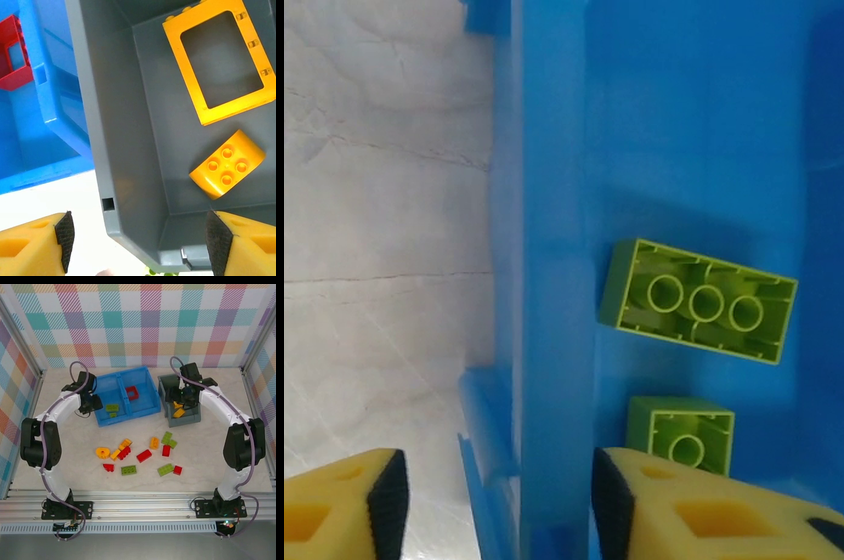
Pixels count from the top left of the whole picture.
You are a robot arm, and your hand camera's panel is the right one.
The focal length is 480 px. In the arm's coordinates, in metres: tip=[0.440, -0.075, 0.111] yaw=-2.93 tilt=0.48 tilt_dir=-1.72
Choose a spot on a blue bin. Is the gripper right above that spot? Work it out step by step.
Blue bin: pixel (545, 244)
Spot straight below the gripper: (499, 473)
Error right in the image ~ 0.003 m
Error up in the image ~ 0.042 m
Image right, in the arm's axes = (cos(yaw), sin(yaw)) = (cos(-2.93), sin(-2.93)) = (-0.978, -0.210)
Image up, in the arm's axes = (-sin(yaw), cos(yaw)) = (0.210, -0.978)
Move = error right * image right + error up * image up = 0.003 * (-0.978, -0.210) + 0.042 * (0.210, -0.978) = (0.006, -0.042) m
New position = tip + move = (0.440, -0.075) + (0.006, -0.042) = (0.446, -0.117) m
Length of the move = sqrt(0.006**2 + (-0.042)**2) = 0.042 m
Lined up (within 0.02 m)? 0.042 >= 0.02, so no
